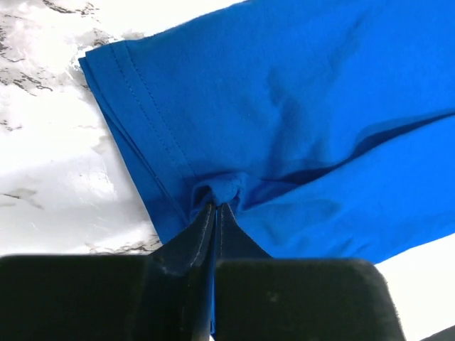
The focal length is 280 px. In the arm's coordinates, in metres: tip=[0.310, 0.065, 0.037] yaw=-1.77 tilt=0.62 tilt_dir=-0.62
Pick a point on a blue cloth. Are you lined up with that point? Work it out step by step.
Blue cloth: pixel (299, 113)
Going straight down, the gripper lands at: (209, 195)
Offset right in the picture ≈ 0.054 m
Offset up in the picture ≈ 0.048 m
Picture right, in the arm's axes = (cos(yaw), sin(yaw)) = (cos(-1.77), sin(-1.77)) = (-0.198, -0.980)
Picture up, in the arm's axes = (-sin(yaw), cos(yaw)) = (0.980, -0.198)
Move = offset right × picture right + offset up × picture up = 0.054 × (-0.198, -0.980) + 0.048 × (0.980, -0.198) = (0.036, -0.062) m
Goal = tip + move = (0.310, 0.065) + (0.036, -0.062) = (0.346, 0.003) m
Length of the move = √(0.036² + (-0.062)²) = 0.072 m
Lined up (within 0.02 m)? 0.072 ≥ 0.02, so no
